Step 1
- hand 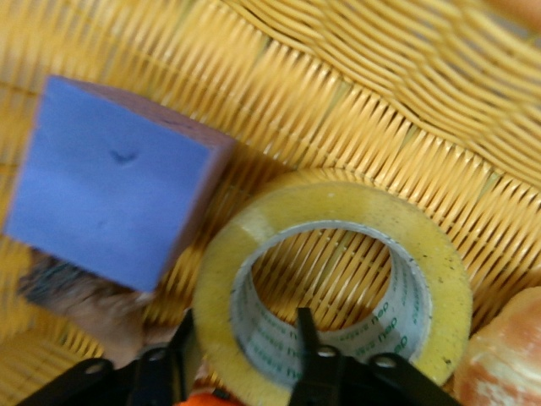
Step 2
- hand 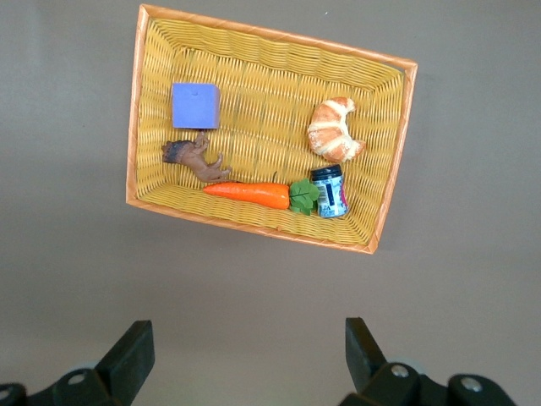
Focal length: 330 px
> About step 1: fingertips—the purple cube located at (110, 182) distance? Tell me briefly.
I'd put it at 9.6 cm.
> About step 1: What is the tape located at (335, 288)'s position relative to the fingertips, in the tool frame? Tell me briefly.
You'd move 4.5 cm to the right, 1.2 cm up and 1.6 cm forward.
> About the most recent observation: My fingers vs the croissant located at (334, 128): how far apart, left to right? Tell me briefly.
That's 10.5 cm to the right.
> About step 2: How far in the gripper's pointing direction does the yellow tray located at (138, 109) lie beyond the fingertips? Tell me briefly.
Roughly 32.3 cm ahead of the tips.
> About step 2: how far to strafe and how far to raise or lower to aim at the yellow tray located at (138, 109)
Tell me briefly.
Move 17.8 cm to the left and 15.9 cm up.
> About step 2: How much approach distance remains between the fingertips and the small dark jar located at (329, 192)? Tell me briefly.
34.2 cm.
